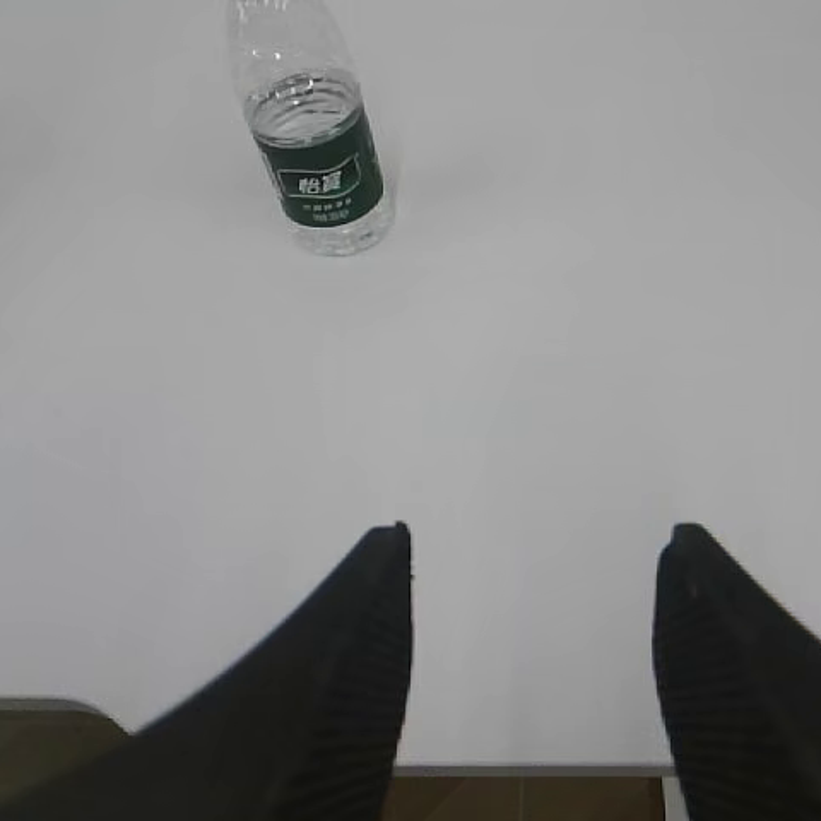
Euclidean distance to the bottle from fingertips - 34.5 cm
